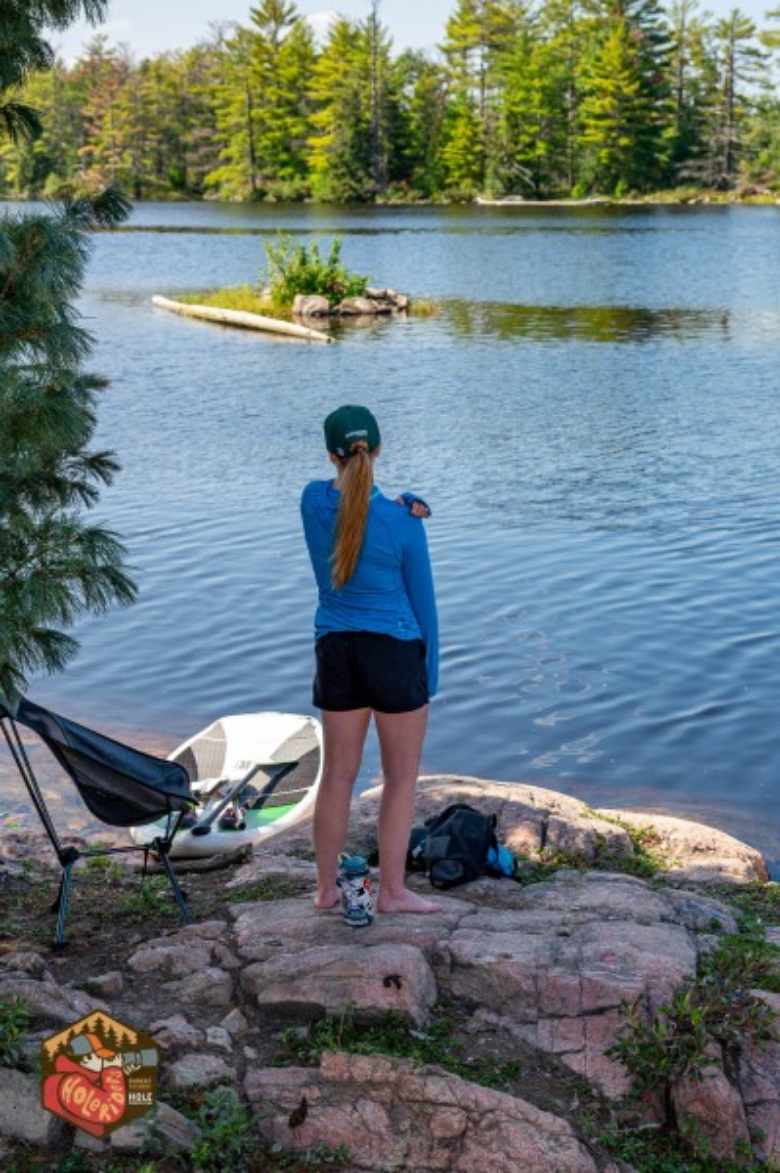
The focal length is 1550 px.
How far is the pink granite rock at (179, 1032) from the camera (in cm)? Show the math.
Opposite edges: (151, 1034), (201, 1031)
Physical span ≈ 14.5 cm
Span in pixels = √((201 − 151)² + (1034 − 1031)²) = 50 px
Depth = focal length × physical span ÷ span in pixels = 1550 × 14.5 ÷ 50 = 449.5 cm
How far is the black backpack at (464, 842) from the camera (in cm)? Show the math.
Opposite edges: (457, 804), (457, 886)
Physical span ≈ 31.4 cm
Span in pixels = 886 − 804 = 82 px
Depth = focal length × physical span ÷ span in pixels = 1550 × 31.4 ÷ 82 = 593.5 cm
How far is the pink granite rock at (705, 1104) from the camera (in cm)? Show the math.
Opposite edges: (704, 1064), (727, 1159)
Physical span ≈ 27.2 cm
Span in pixels = √((727 − 704)² + (1159 − 1064)²) = 98 px
Depth = focal length × physical span ÷ span in pixels = 1550 × 27.2 ÷ 98 = 430.2 cm
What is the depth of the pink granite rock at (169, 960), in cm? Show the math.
Opposite edges: (128, 959), (211, 957)
Physical span ≈ 27.2 cm
Span in pixels = √((211 − 128)² + (959 − 957)²) = 83 px
Depth = focal length × physical span ÷ span in pixels = 1550 × 27.2 ÷ 83 = 508.0 cm
